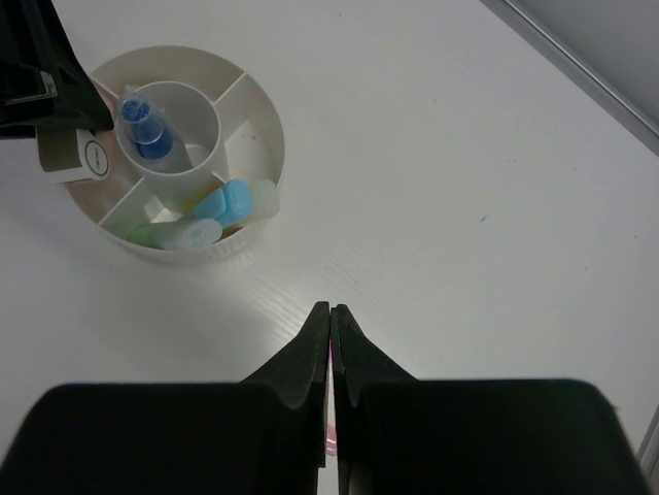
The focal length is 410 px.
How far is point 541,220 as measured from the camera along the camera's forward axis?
0.425 metres

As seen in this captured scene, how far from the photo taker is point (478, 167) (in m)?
0.419

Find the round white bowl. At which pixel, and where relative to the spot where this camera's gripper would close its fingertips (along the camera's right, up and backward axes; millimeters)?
(263,113), offset (-53, 127, -158)

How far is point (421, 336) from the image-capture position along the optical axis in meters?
0.378

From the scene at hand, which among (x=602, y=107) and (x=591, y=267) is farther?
(x=602, y=107)

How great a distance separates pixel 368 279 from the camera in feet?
1.235

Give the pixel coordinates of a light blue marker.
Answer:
(232,201)

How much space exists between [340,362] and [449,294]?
1.050ft

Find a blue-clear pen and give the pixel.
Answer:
(144,129)

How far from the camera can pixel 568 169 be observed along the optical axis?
0.443 m

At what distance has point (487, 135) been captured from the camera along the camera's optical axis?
42.8 centimetres

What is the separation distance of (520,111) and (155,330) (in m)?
0.427

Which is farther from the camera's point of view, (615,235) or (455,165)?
(615,235)

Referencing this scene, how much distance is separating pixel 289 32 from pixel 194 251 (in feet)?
0.894

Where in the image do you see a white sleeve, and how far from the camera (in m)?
(72, 155), 0.232 m

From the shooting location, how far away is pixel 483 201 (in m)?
0.414

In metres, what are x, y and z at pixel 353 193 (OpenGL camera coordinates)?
(0.016, 0.056, -0.387)

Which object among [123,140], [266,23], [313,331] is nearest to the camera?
[313,331]

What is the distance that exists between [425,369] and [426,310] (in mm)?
54

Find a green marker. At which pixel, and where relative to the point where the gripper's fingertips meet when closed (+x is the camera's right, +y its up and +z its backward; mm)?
(165, 234), offset (-106, 33, -106)

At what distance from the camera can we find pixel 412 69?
1.385 ft

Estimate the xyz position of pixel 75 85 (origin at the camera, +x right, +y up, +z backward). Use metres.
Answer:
(-0.143, 0.091, -0.218)
